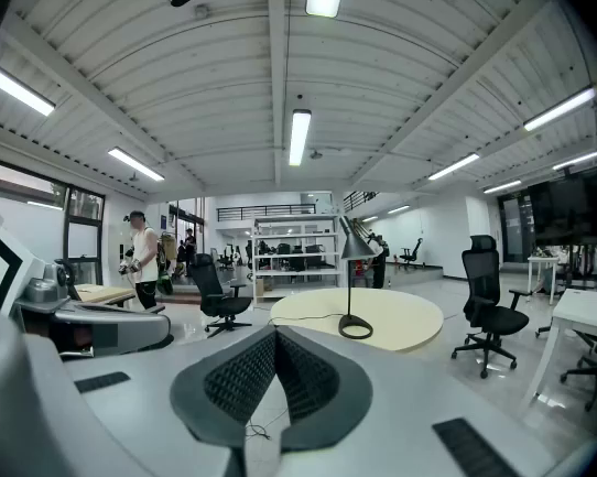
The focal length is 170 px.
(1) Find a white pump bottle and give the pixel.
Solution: Not in the image
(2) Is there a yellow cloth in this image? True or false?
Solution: False
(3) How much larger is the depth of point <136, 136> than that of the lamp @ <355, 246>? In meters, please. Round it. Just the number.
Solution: 0.9
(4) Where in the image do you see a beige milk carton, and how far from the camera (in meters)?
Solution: Beige milk carton not found
